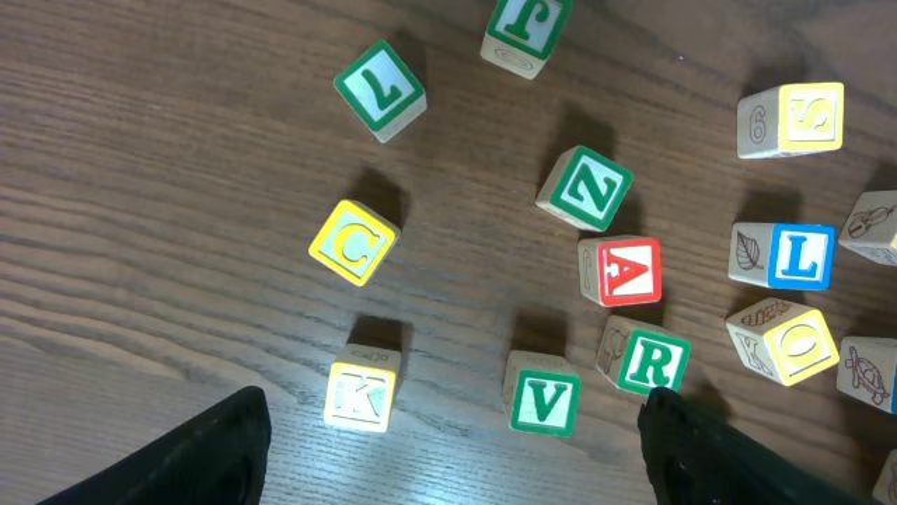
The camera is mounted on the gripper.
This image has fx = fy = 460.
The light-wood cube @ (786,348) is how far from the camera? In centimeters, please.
21.3 cm
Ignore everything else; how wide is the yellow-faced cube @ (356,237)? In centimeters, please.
3.0 cm
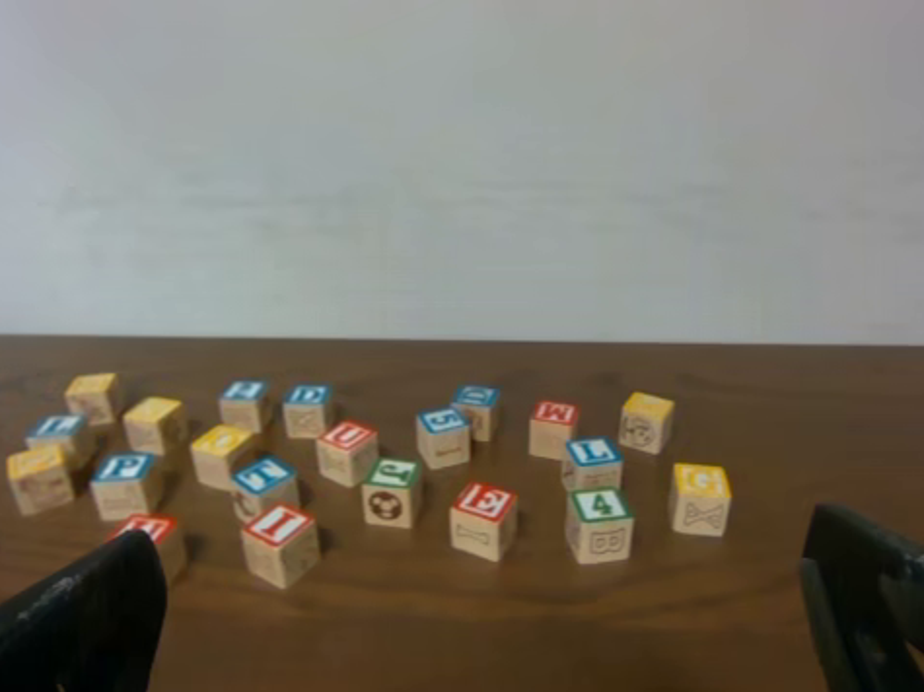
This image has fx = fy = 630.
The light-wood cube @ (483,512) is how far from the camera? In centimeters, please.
35.7 cm
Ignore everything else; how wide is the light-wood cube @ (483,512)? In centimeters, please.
3.7 cm
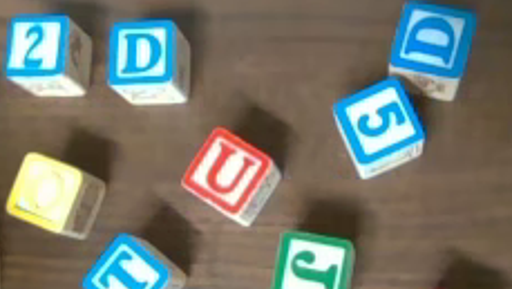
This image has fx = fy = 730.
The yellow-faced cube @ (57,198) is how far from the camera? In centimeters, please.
32.6 cm
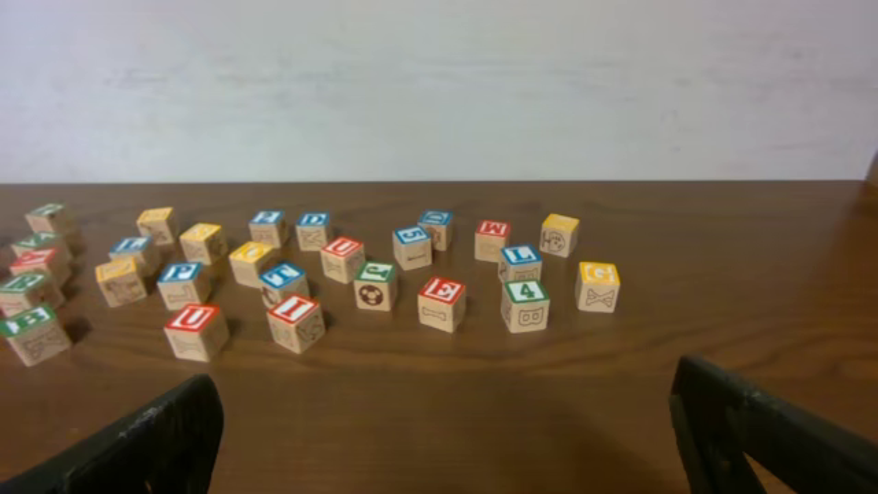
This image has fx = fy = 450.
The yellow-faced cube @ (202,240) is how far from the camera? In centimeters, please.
43.6 cm
